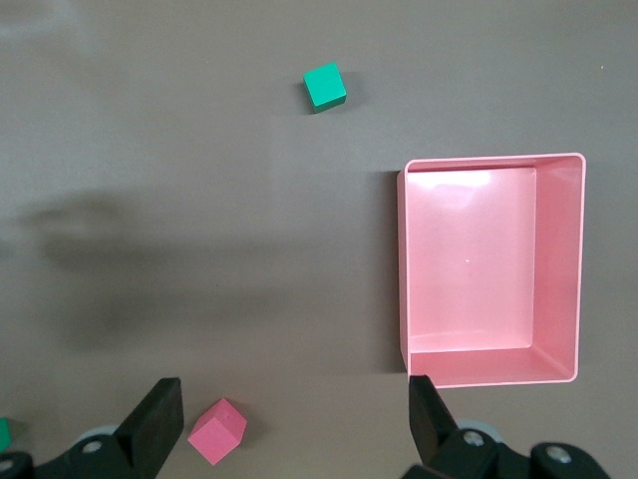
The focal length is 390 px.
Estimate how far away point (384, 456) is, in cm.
67.1
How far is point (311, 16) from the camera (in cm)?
57.7
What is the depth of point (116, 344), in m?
0.649
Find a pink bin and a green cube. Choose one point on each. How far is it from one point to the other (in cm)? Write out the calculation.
Pink bin: at (490, 227), depth ≈ 61.5 cm
Green cube: at (324, 84), depth ≈ 54.4 cm
Difference across the image ≈ 33.3 cm
Depth difference = 61.5 − 54.4 = 7.1 cm
Total distance = √(difference across the image² + depth difference²) = √(33.3² + 7.1²) = 34.0 cm
